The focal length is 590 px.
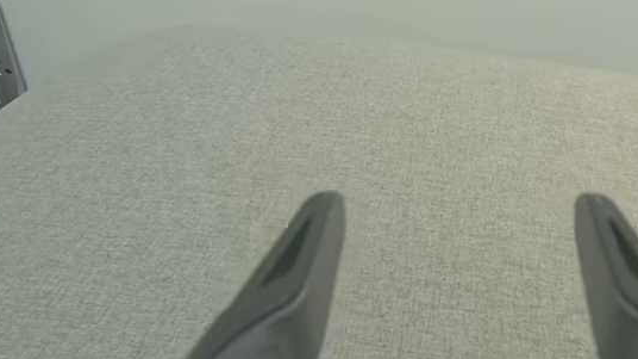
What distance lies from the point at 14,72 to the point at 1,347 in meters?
0.712

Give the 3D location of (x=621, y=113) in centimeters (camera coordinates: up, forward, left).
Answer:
(4.1, 34.1, -19.0)

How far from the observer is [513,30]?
71.6cm

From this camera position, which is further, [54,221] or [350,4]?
[350,4]

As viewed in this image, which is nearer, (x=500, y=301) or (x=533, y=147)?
(x=500, y=301)

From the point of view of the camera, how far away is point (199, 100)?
1.168ft

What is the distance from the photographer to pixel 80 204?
28.2cm

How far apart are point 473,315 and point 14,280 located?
0.574ft

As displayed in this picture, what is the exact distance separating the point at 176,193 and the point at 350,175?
0.079 metres

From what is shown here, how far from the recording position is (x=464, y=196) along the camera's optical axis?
0.274 metres

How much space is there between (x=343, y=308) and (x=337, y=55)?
9.09 inches

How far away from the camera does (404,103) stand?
0.349m

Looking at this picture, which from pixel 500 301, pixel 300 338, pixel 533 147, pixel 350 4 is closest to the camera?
pixel 300 338

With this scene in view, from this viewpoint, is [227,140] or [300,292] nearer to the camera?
[300,292]

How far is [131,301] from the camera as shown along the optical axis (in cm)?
23.5

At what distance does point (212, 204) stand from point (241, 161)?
3.4 centimetres

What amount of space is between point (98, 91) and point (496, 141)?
0.765ft

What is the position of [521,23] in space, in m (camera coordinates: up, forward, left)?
(0.198, 0.709, -0.255)

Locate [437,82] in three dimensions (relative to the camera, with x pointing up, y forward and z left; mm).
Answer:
(62, 373, -77)

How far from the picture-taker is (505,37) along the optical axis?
28.53 inches

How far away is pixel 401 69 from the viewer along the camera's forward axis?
39.1 centimetres

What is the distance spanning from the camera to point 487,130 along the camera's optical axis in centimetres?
32.2

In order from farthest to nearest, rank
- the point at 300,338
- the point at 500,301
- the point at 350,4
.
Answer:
1. the point at 350,4
2. the point at 500,301
3. the point at 300,338
